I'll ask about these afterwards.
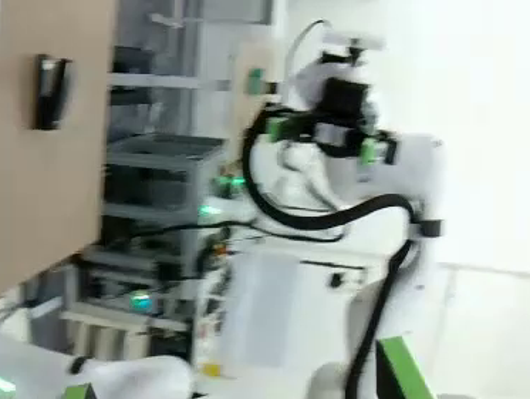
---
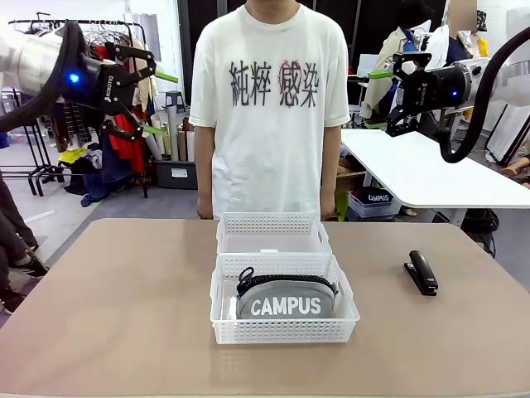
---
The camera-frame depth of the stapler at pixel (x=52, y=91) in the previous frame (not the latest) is 2.4 feet.
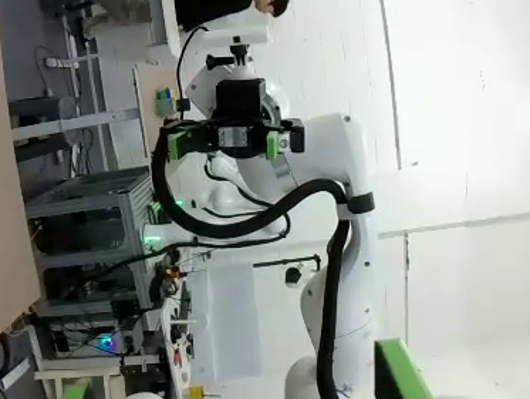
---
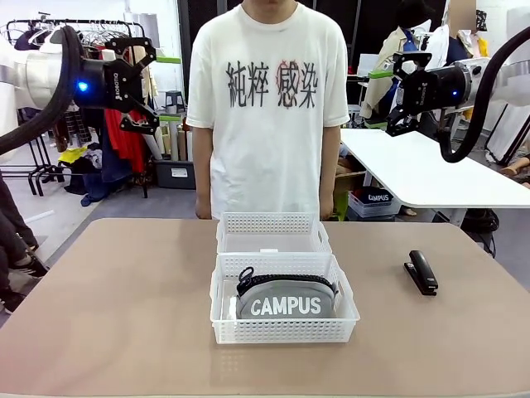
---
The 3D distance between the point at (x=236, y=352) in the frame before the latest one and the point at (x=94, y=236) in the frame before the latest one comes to 3.2 feet.
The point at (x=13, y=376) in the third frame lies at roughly 7.4 feet from the camera.
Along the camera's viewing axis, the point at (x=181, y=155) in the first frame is 8.5 feet out.
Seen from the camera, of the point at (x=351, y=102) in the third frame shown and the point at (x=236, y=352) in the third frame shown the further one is the point at (x=351, y=102) in the third frame shown.
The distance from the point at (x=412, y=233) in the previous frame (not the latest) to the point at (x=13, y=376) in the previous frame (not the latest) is 9.8 feet.
